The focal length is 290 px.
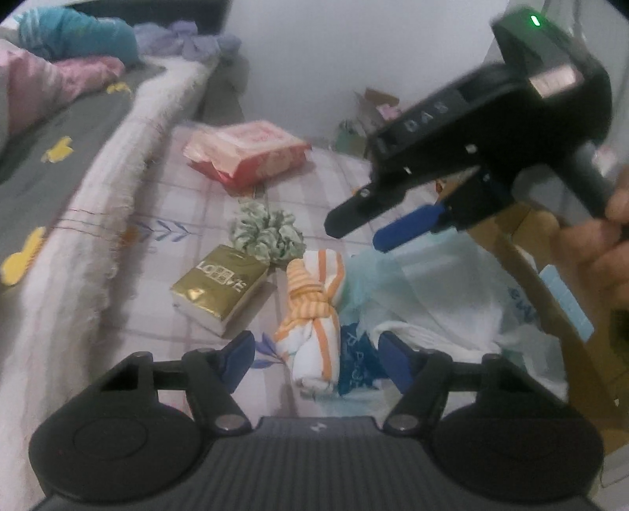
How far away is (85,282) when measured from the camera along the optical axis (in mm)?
160

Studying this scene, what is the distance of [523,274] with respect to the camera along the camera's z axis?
239mm

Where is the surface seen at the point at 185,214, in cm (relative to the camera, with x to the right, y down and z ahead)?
(-15.7, -6.1, 31.1)

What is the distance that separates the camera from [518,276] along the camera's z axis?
0.796 ft

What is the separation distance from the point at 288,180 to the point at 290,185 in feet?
0.047

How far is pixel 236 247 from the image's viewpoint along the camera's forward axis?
27.1 centimetres

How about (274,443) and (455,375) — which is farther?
(455,375)

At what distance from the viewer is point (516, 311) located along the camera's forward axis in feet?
0.632

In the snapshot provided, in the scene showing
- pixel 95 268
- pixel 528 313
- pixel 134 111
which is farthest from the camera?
pixel 134 111

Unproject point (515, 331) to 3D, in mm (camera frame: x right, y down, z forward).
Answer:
(144, 47, 175)

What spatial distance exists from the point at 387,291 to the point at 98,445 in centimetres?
21.1

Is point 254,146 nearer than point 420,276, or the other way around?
point 420,276

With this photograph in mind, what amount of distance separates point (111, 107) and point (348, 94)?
1.603 metres

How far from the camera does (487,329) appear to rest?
0.586 feet

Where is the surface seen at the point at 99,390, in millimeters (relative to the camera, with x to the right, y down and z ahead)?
(-63, 36, 61)

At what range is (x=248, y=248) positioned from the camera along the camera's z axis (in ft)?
0.908

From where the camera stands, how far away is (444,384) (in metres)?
0.075

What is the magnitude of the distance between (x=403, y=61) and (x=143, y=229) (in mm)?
1930

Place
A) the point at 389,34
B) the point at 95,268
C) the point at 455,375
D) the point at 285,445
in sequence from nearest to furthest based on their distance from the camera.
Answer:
the point at 285,445 → the point at 455,375 → the point at 95,268 → the point at 389,34

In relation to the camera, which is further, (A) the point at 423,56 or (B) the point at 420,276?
(A) the point at 423,56

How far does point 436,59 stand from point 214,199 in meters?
1.746

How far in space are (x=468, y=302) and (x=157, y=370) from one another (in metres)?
0.196

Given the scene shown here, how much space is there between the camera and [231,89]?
1.485 meters
